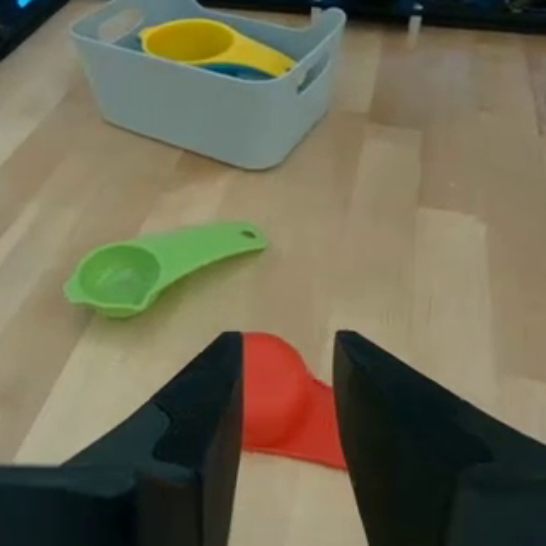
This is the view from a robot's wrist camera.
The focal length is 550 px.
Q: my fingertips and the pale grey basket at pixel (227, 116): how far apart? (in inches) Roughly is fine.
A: 12 in.
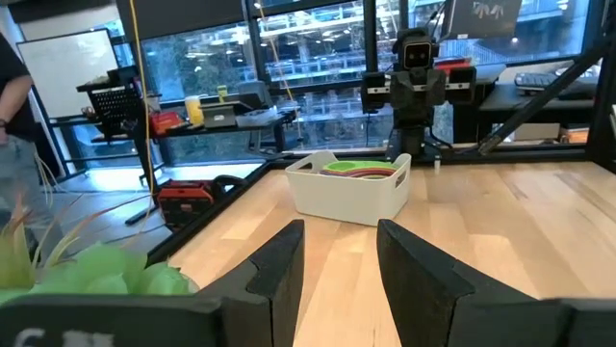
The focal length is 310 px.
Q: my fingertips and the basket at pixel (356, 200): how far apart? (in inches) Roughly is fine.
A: 15 in.
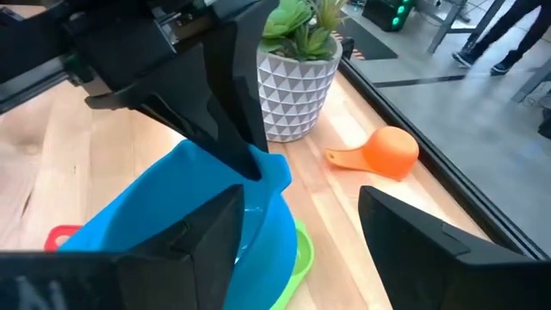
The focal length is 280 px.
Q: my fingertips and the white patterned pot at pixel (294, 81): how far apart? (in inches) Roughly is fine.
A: 9 in.
